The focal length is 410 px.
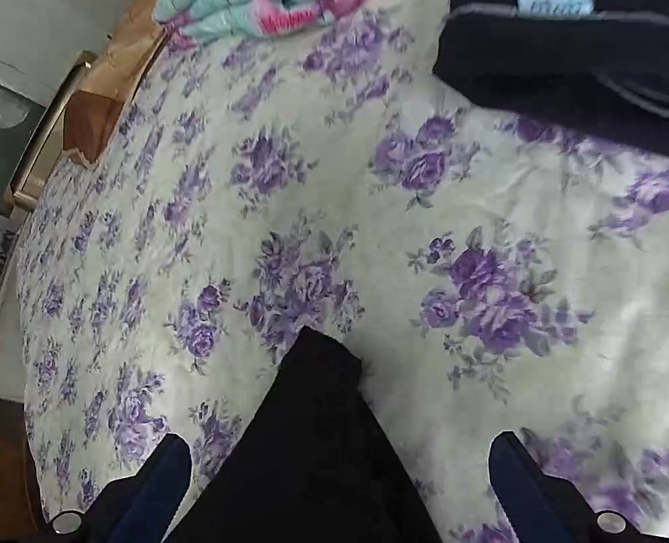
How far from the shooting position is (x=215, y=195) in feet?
0.87

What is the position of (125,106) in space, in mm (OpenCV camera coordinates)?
(-334, -276, 571)

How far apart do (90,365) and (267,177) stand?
0.25 m

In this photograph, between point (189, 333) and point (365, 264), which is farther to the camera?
point (189, 333)

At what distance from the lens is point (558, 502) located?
0.07 metres

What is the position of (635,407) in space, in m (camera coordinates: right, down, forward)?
(0.092, 0.038, 0.096)

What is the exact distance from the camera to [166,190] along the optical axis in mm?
335

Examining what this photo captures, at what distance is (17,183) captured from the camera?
1.24m

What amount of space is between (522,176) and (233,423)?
0.18 meters

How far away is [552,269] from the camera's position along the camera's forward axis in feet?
0.43

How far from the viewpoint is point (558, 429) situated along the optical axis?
11.1cm

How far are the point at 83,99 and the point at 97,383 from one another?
0.52 meters

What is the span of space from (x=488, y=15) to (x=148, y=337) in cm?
26.9

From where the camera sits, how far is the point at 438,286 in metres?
0.16

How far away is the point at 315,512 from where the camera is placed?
14.2cm

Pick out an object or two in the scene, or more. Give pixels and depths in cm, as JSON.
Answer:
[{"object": "pants", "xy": [311, 539], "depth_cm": 13.7}]

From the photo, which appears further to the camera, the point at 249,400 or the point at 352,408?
the point at 249,400

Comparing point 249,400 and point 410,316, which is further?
point 249,400
